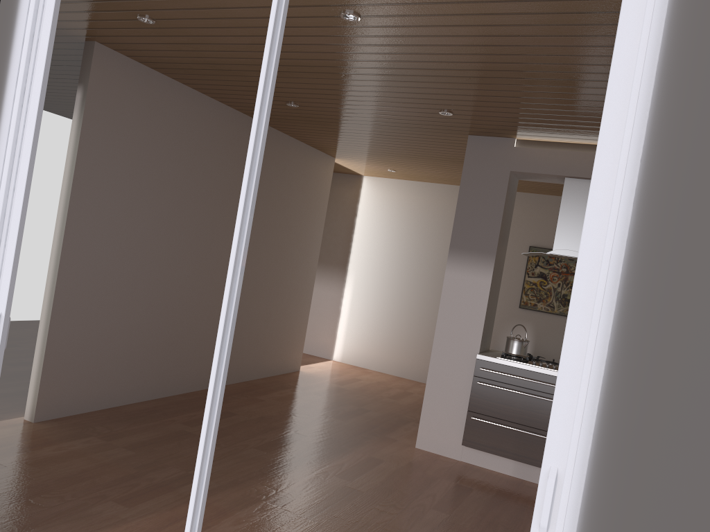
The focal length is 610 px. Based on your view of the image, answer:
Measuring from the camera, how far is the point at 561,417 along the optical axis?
1577 millimetres

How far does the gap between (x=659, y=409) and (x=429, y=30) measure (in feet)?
7.43

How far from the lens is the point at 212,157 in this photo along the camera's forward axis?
558 cm

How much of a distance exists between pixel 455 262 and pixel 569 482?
3724 mm

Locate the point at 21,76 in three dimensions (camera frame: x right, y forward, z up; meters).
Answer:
(-1.32, 2.44, 0.75)

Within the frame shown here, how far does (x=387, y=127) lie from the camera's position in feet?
17.9

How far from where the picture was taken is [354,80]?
4.16 m

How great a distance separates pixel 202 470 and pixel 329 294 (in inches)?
273

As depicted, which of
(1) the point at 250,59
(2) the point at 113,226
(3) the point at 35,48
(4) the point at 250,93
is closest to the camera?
(3) the point at 35,48

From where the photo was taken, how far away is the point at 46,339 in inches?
169

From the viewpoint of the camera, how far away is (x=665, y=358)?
1437 millimetres

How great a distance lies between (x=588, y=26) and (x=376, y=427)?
3.99 metres

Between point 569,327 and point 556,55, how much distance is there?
6.68ft

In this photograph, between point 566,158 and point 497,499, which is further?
point 566,158

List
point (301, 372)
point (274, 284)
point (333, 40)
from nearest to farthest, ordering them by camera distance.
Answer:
point (333, 40), point (274, 284), point (301, 372)

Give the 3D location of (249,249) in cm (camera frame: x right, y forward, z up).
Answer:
(-108, 633, 17)

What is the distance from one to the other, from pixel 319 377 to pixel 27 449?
13.1 feet

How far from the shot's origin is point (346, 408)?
20.4 feet

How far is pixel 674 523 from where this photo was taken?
141 cm

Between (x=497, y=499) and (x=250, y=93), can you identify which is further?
(x=250, y=93)

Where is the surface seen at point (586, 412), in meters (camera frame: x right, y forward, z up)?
(0.57, 1.50, -0.36)

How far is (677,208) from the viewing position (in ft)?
4.74

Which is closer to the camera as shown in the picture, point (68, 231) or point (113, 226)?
point (68, 231)
